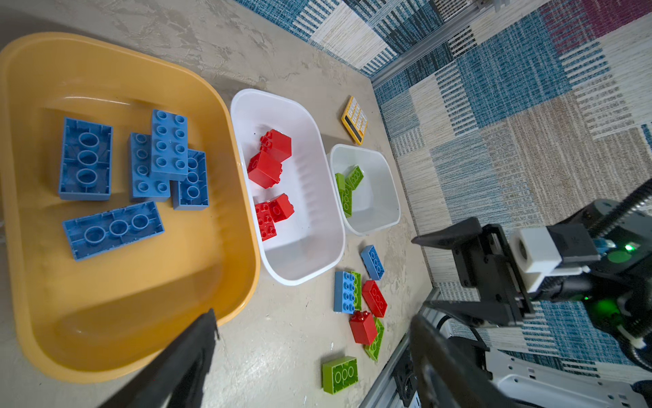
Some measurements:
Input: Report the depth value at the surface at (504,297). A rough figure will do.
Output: around 0.25 m
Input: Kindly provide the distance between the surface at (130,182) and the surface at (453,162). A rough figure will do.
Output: around 0.81 m
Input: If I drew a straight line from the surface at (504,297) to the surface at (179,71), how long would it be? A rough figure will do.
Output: around 0.41 m
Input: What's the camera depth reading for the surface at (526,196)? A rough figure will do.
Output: around 0.62 m
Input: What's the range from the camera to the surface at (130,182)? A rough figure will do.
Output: around 0.23 m
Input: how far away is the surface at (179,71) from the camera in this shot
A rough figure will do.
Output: around 0.24 m
